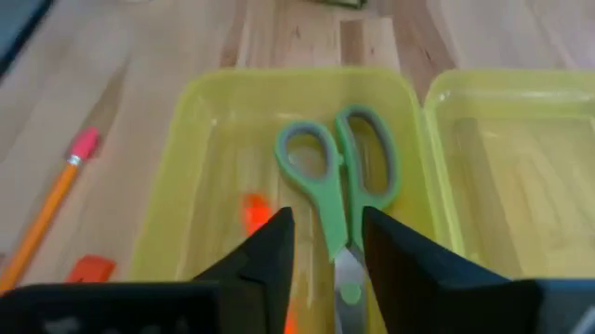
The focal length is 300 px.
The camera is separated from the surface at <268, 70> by nineteen centimetres.
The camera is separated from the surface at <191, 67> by twenty-six centimetres.
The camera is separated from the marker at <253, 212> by eighteen centimetres.
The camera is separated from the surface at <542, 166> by eighteen centimetres.
